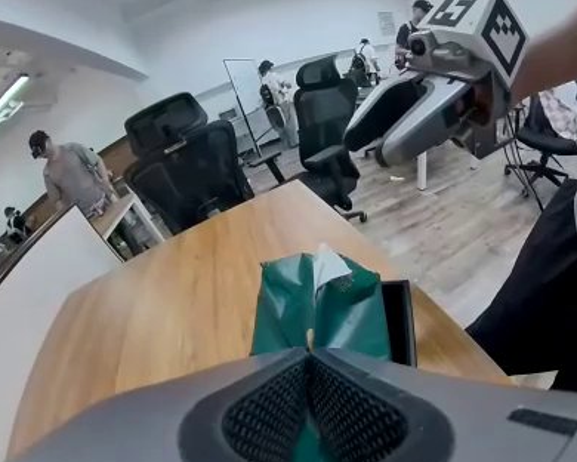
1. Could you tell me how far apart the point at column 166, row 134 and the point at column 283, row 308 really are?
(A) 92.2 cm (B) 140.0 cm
A
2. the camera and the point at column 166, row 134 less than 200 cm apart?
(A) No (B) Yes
B
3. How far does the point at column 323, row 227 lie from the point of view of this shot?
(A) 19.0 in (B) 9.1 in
A
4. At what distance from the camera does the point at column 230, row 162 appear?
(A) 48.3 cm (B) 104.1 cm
B
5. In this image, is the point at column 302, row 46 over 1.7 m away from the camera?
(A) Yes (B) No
A
